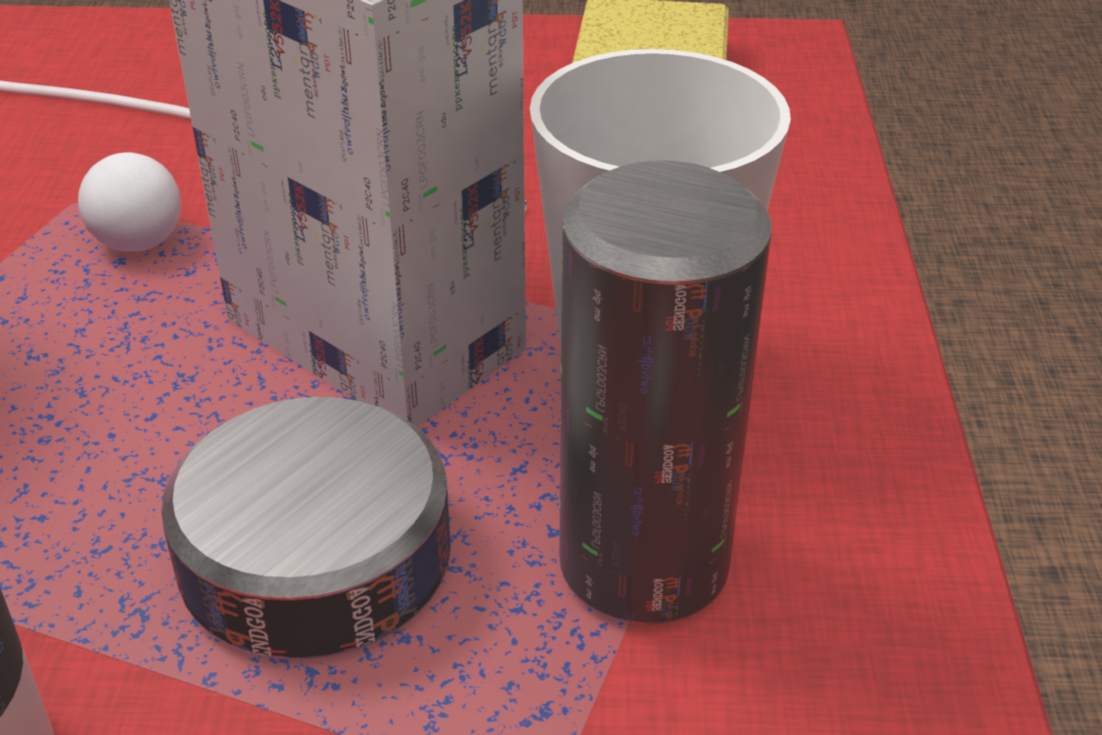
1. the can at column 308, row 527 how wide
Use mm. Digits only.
82
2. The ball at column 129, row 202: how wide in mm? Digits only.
39
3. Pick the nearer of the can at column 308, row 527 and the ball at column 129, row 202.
can
